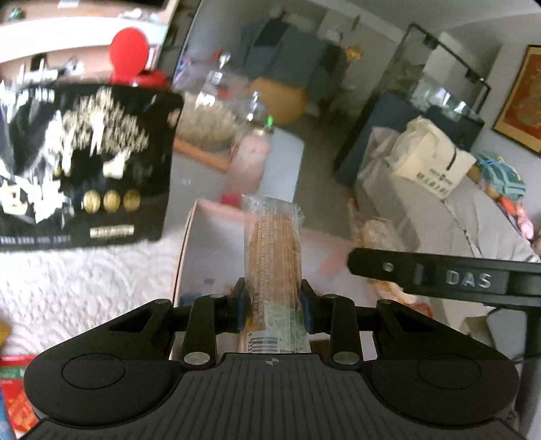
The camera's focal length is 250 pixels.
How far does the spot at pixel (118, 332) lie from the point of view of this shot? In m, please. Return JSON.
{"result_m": 0.063}
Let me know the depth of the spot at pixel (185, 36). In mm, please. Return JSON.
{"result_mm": 2029}
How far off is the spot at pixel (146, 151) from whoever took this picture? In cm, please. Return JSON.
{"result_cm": 20.1}
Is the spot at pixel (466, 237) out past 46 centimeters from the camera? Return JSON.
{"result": true}
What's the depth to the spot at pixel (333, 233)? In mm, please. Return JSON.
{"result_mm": 1465}
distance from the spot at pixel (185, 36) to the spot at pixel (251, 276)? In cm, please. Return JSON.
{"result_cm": 290.0}
